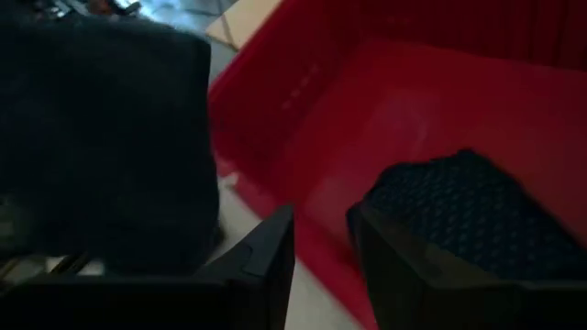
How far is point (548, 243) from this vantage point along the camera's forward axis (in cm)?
29.3

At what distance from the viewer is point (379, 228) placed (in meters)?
0.09

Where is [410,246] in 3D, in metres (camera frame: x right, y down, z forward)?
(0.029, 0.020, 0.074)

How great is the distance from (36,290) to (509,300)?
0.06 meters

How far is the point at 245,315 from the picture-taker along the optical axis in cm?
4.9

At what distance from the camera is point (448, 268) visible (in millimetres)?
63

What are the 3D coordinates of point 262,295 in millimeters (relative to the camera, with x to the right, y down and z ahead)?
(-7, 27, 62)

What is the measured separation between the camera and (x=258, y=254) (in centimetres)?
6.9

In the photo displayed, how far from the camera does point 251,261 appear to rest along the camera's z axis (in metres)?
0.07

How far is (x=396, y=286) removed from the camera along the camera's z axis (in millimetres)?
74

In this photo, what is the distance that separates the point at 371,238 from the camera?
0.09 meters

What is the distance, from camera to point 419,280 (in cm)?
6.3

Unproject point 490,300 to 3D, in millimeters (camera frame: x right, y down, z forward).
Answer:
(29, 20, 44)
